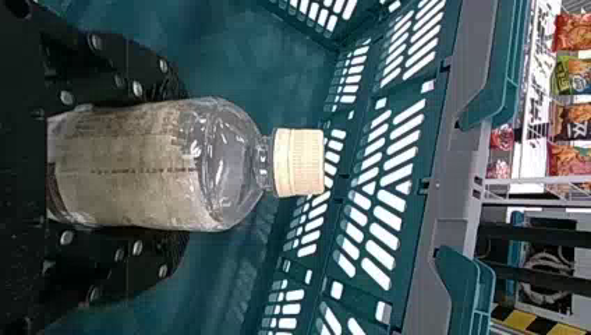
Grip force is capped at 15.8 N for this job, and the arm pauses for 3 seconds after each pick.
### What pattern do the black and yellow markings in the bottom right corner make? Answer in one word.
Stripes

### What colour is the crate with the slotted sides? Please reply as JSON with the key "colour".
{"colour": "teal"}

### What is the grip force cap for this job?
The grip force is capped at 15.8 N.

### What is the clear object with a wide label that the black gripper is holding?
A plastic bottle

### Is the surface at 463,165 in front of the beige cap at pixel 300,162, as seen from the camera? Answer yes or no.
No

